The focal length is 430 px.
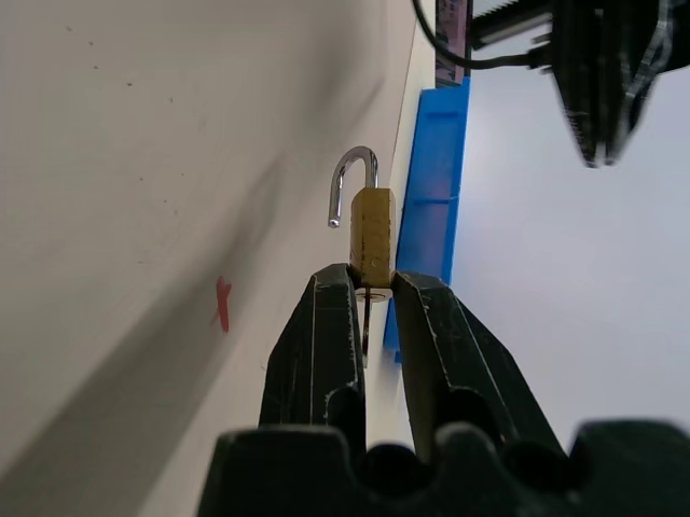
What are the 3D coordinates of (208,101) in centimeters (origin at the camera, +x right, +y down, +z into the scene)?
(-3.2, -3.8, 10.3)

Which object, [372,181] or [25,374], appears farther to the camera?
[372,181]

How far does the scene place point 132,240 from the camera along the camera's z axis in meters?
0.083

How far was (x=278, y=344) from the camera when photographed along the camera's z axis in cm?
7.9

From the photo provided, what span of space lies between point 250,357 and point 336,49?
140 millimetres

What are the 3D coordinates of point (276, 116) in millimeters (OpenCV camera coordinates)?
(-21, -46, 137)

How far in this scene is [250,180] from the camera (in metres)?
0.124

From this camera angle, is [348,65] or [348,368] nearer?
[348,368]

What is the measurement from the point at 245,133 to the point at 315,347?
0.074 meters

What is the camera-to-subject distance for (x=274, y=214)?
0.466ft

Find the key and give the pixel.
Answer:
(367, 312)

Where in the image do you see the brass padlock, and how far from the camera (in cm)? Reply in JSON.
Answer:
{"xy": [371, 235], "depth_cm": 10.9}

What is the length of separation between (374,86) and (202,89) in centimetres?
19.5

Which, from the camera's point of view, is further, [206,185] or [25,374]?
[206,185]

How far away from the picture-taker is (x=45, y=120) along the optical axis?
65 mm

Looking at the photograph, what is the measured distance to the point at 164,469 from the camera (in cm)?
9.5

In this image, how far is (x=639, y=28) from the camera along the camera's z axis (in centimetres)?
12.7

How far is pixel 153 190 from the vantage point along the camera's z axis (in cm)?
8.8

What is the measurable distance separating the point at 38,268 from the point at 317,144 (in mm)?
127

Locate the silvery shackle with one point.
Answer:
[336,187]
